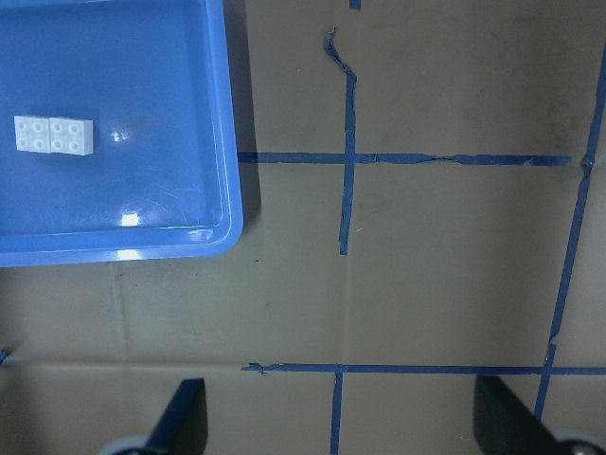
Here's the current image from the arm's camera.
What depth does the camera see the spot at (586, 354) at?
Around 49.5 cm.

please estimate depth for the spot at (534, 245)
Around 45.8 cm.

what depth is the spot at (223, 143) at
Depth: 40.0 cm.

